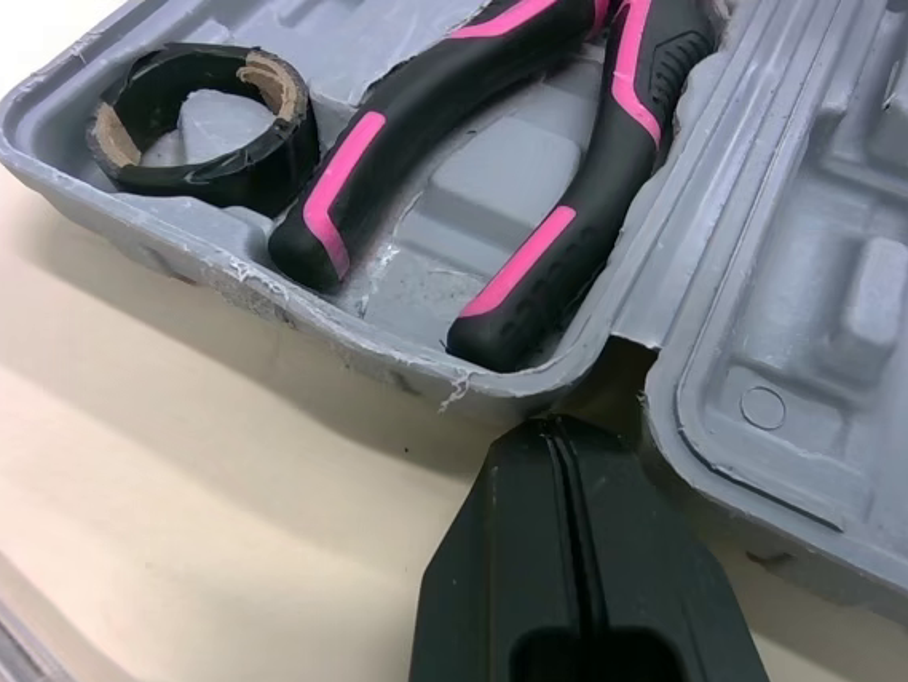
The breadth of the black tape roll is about 4.0 centimeters.
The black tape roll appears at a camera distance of 11.5 centimeters.
